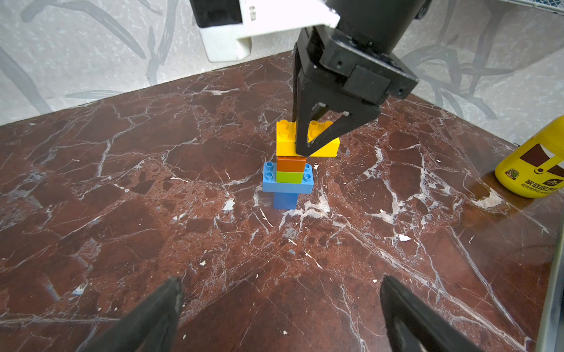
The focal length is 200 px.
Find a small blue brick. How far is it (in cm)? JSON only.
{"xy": [285, 201], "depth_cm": 27.6}
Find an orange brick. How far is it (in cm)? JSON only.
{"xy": [291, 163], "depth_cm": 21.9}
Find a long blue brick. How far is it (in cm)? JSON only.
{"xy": [268, 186], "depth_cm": 24.7}
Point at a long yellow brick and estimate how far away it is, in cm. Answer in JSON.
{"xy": [285, 141], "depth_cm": 20.0}
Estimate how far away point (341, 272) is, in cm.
23.9
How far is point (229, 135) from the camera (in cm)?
37.6
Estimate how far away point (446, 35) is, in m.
0.508
